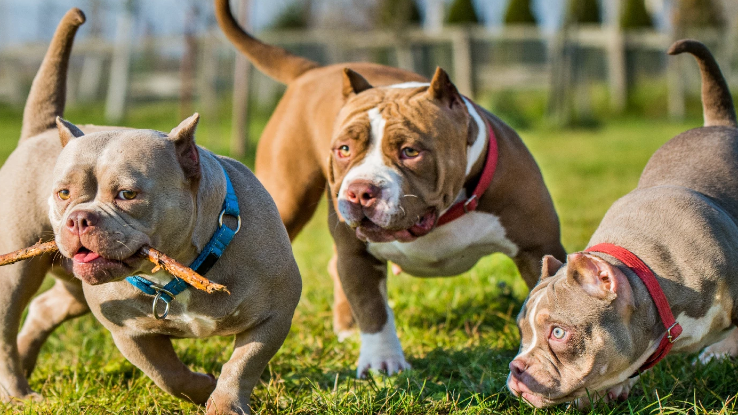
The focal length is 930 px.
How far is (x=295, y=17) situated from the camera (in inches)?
999

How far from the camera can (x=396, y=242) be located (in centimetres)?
390

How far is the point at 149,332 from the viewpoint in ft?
10.9

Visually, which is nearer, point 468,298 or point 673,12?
point 468,298

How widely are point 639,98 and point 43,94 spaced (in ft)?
57.4

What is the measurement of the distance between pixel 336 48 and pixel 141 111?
194 inches

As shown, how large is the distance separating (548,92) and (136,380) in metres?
16.9

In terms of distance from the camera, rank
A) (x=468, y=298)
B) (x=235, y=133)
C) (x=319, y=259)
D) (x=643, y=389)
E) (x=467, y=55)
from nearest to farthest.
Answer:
(x=643, y=389), (x=468, y=298), (x=319, y=259), (x=235, y=133), (x=467, y=55)

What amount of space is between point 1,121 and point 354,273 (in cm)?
1973

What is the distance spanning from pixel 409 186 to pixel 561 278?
805mm

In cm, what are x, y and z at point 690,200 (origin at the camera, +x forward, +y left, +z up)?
(326, -113, 2)

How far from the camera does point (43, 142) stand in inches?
149

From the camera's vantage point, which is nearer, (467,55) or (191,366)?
(191,366)

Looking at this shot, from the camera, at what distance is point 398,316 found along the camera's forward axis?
475 centimetres

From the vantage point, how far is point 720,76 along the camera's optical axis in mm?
4015

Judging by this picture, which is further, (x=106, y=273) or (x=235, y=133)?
(x=235, y=133)

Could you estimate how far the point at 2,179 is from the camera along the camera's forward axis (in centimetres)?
374

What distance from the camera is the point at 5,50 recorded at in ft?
76.1

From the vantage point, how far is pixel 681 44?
3.86 meters

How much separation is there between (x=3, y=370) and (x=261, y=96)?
17262 millimetres

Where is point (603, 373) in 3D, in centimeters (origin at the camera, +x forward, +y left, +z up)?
(291, -74, -52)

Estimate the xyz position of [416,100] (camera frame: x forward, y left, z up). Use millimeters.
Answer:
(3825, -196, 441)

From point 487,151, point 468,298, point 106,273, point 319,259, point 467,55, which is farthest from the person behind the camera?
point 467,55
